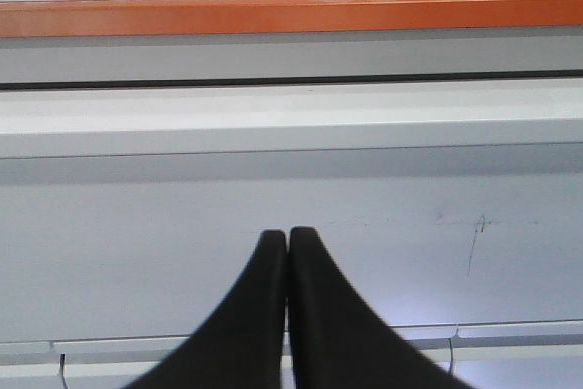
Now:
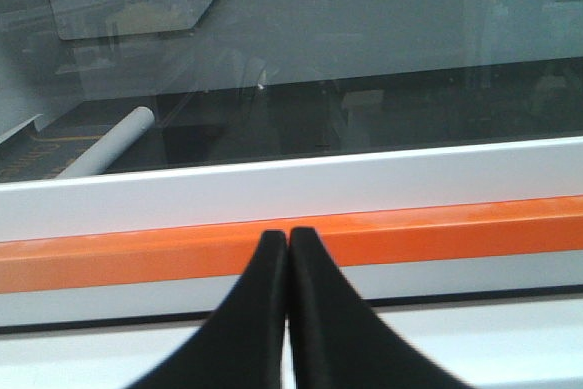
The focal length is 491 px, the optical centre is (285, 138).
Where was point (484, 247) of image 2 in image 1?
[408, 24]
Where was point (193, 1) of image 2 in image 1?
out of view
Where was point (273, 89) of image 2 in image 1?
out of view
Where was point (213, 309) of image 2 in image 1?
[187, 79]
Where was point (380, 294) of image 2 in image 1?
[325, 73]
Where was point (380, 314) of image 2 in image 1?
[324, 87]
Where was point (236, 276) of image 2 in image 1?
[208, 46]
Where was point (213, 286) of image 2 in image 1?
[188, 56]
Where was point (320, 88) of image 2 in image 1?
out of view
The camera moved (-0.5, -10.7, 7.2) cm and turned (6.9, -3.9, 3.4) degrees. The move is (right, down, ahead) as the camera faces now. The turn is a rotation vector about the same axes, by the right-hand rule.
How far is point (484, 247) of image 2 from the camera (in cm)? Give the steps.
In image 1: (408, 24)
Lens distortion: small
Without the rotation = (408, 24) rotated by (-6.9, 3.9, -3.4) degrees = (436, 75)
Disparity in y = 75 - 247 = -172 px
Pixels from centre = 75 - 138 = -63 px
Depth = (focal length * move down - pixels from centre * move ahead) / disparity = (491 * (-10.7) - (-63) * 7.2) / (-172) = (-5253.7 - (-453.6)) / (-172) = -4800.1 / (-172) = 27.9 cm
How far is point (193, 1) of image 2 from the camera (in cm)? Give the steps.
In image 1: out of view, so can't triangulate
Depth by eye: about 94.7 cm
